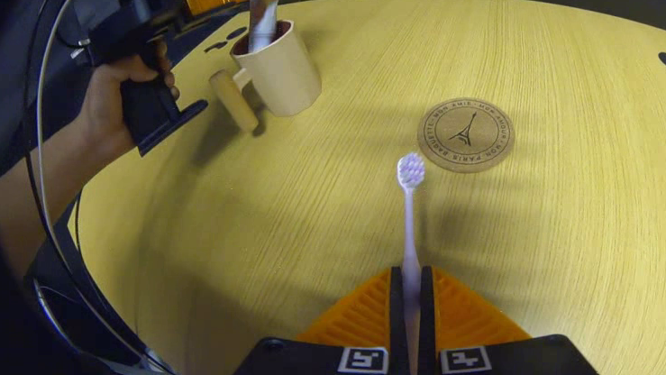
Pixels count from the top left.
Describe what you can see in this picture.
An orange and black gripper holds a pale toothbrush over a light wood-grain table with a brown coaster and a cream mug, while a hand at the left grips a black handle.
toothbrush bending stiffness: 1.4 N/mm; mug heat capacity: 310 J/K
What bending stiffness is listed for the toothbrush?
The toothbrush's bending stiffness is listed as 1.4 N/mm.
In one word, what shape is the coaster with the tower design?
Round
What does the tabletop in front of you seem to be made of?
It seems to be made of light wood or a wood-grain material.
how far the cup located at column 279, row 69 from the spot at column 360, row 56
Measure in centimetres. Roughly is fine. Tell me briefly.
Estimated: 13 cm.
